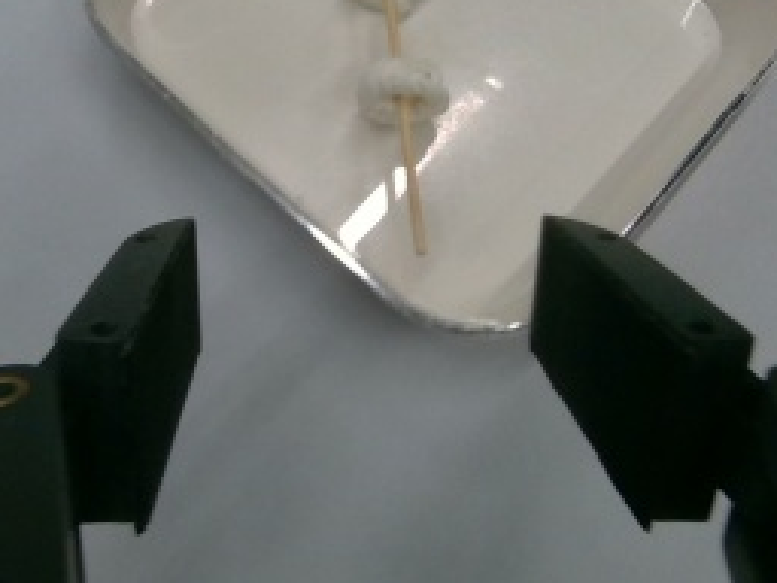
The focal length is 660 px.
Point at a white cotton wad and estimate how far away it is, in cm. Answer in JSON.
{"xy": [399, 77], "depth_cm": 17.4}
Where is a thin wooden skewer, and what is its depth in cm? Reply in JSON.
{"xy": [420, 247], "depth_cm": 16.2}
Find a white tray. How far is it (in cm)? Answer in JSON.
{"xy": [599, 22], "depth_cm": 19.2}
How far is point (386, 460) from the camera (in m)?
0.14
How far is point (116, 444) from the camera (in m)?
0.07
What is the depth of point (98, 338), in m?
0.07
